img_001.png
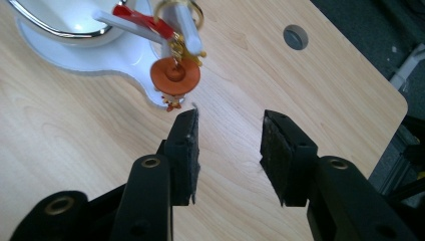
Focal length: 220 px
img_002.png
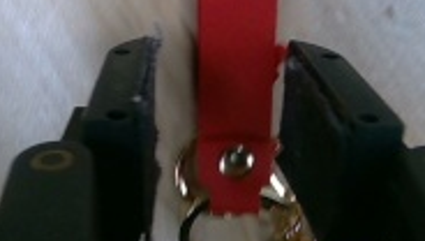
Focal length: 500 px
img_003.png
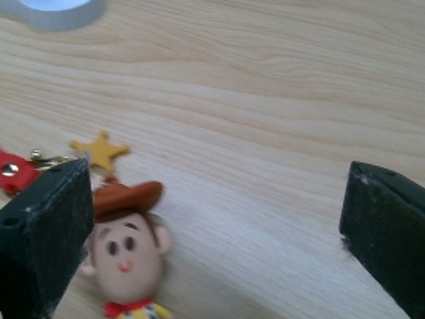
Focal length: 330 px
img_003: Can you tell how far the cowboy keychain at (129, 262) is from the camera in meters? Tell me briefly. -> Estimated at 0.110 meters.
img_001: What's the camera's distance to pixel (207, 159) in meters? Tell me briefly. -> It's about 0.306 meters away.
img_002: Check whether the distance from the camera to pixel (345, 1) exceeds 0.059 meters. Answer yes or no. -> yes
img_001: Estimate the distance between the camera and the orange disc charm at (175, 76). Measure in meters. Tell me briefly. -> 0.157 meters or so.
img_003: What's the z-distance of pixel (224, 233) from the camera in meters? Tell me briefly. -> Close to 0.146 meters.
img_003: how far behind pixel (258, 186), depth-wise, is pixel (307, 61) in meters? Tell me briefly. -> My estimate is 0.056 meters.
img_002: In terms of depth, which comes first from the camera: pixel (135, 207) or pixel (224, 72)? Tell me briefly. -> Closer: pixel (135, 207)
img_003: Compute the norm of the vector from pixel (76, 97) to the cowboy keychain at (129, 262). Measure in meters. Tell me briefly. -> They're about 0.115 meters apart.
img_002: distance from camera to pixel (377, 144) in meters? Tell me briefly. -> It's 0.075 meters away.
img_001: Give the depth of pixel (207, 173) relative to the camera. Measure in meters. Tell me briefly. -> 0.303 meters or so.
